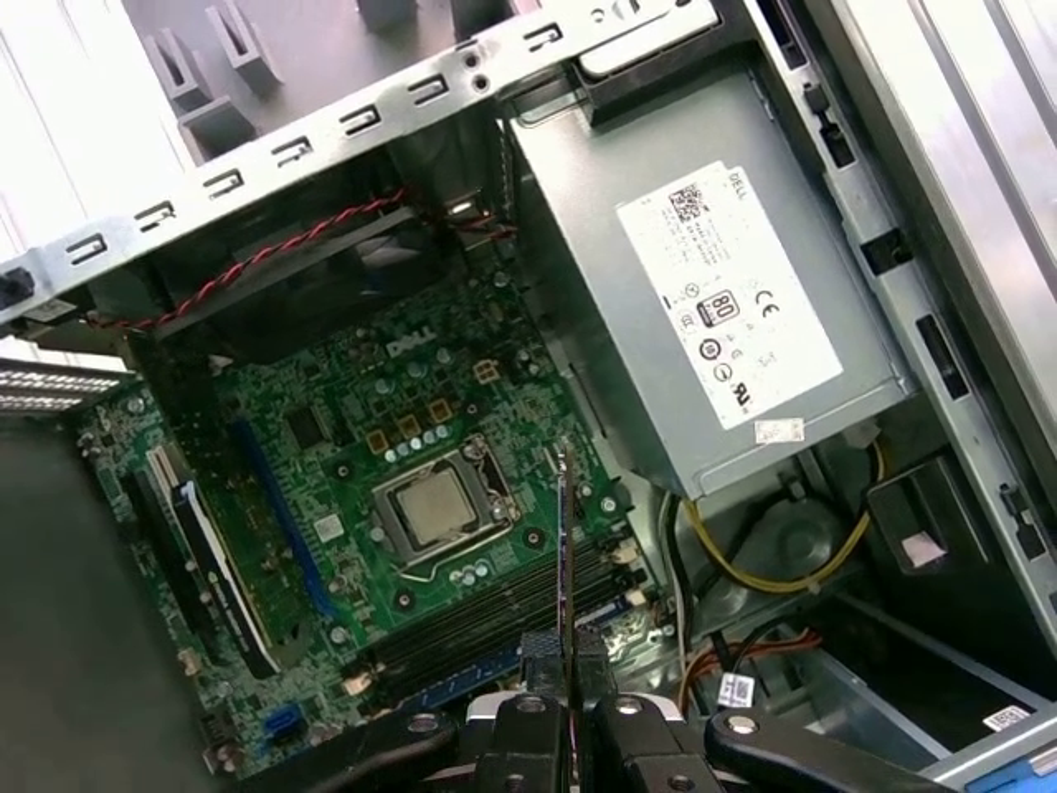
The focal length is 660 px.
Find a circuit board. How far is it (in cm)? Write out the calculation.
Location: (435, 408)
Edge pixels: (148, 581), (567, 385)
Size in the image = √((567 − 148)² + (581 − 385)²) = 463 px
Physical size ≈ 24.3 cm
Depth = focal length × physical size ÷ size in the image = 660 × 24.3 ÷ 463 = 34.6 cm
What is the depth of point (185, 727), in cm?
32.4
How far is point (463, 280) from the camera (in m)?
0.347
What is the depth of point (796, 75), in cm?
19.8
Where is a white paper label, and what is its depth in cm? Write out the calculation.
Location: (757, 347)
Edge pixels: (675, 183), (785, 401)
Size in the image = √((785 − 675)² + (401 − 183)²) = 244 px
Physical size ≈ 7.7 cm
Depth = focal length × physical size ÷ size in the image = 660 × 7.7 ÷ 244 = 20.8 cm
